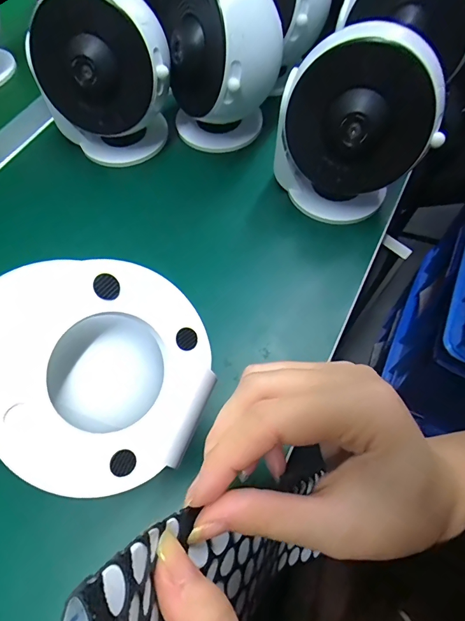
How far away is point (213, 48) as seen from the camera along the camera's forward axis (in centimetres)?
28.3

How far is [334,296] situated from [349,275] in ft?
0.095

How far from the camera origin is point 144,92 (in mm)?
302

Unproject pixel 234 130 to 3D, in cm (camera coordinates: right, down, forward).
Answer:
(0.2, -17.3, 36.3)

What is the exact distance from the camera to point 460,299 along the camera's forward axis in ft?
1.580

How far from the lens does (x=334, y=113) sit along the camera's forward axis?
0.255 m

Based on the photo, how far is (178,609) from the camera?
0.105 m

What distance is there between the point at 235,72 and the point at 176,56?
0.058 m

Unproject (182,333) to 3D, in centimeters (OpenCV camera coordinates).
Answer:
(-2.1, 1.0, 16.1)

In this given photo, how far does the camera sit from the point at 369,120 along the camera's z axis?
24.9 centimetres

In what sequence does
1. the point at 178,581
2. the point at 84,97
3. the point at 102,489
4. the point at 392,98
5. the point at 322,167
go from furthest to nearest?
1. the point at 84,97
2. the point at 322,167
3. the point at 392,98
4. the point at 102,489
5. the point at 178,581

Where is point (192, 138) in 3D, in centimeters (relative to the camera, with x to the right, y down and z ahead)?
(-3.9, -16.7, 36.7)

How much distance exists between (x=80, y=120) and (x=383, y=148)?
248 millimetres

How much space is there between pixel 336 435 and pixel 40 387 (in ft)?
0.330

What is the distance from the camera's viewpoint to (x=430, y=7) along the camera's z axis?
1.022ft

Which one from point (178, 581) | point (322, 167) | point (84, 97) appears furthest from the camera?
point (84, 97)

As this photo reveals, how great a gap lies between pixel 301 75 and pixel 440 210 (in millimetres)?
753

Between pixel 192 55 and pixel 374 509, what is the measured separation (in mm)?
335

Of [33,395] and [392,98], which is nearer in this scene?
[33,395]

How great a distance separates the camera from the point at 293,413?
0.411 ft

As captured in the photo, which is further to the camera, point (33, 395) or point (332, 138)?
point (332, 138)

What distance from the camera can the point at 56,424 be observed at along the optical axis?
5.12 inches
